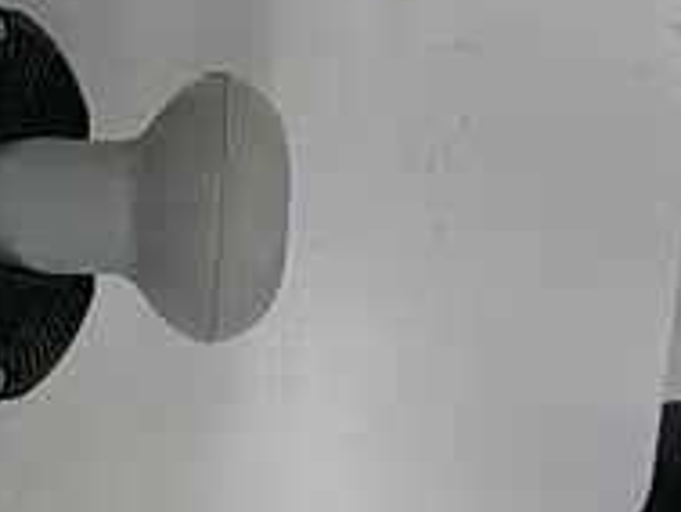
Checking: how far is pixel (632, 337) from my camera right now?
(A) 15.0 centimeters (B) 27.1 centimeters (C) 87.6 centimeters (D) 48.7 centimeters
D
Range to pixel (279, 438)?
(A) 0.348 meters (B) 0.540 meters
A
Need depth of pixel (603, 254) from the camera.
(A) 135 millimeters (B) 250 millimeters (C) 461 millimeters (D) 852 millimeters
C
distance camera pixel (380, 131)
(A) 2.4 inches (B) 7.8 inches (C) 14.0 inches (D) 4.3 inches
C
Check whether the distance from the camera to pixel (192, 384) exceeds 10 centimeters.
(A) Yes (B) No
A
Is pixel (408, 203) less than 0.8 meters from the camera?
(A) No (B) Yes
B
